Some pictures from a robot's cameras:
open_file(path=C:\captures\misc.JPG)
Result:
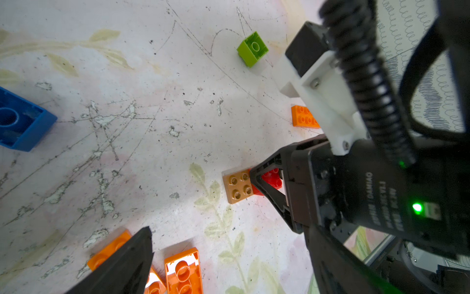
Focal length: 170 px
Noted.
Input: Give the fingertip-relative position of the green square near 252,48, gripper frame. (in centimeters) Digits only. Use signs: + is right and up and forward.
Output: (+2.9, +9.5, +19.8)
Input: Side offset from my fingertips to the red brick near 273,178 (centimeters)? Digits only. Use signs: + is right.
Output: +5.0
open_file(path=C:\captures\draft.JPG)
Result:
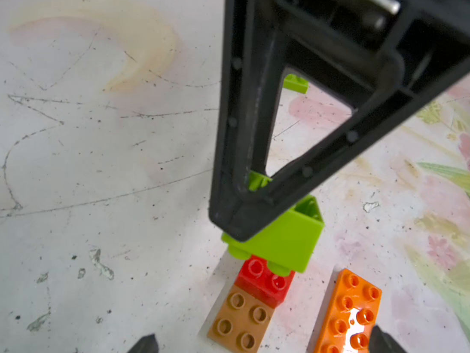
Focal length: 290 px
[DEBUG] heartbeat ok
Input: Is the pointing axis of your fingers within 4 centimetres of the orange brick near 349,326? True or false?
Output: False.
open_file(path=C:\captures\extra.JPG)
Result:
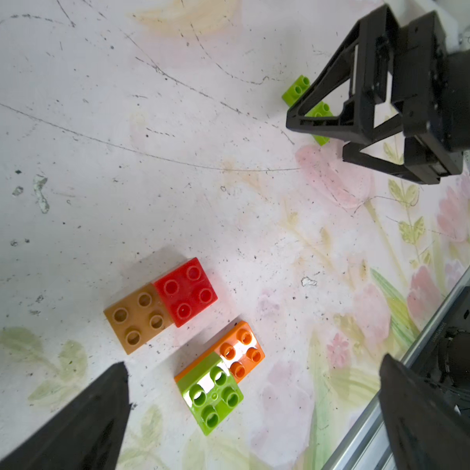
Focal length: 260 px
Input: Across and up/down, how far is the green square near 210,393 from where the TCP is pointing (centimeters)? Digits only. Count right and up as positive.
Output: (-2.9, -8.0)
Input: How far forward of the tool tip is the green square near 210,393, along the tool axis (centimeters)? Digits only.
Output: 4.7
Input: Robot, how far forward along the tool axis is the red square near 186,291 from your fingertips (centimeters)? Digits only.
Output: 7.6
